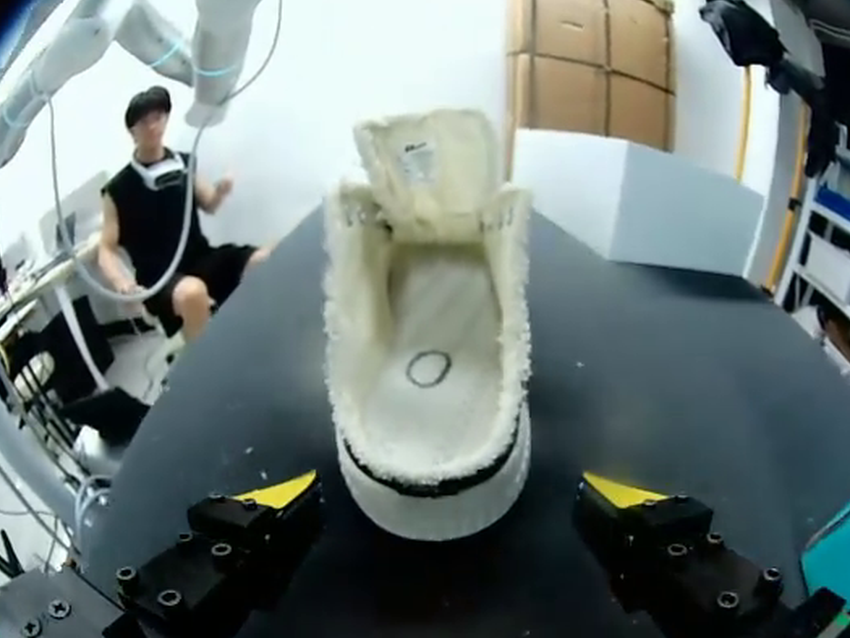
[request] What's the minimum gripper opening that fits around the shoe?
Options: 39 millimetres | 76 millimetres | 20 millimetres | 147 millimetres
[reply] 76 millimetres
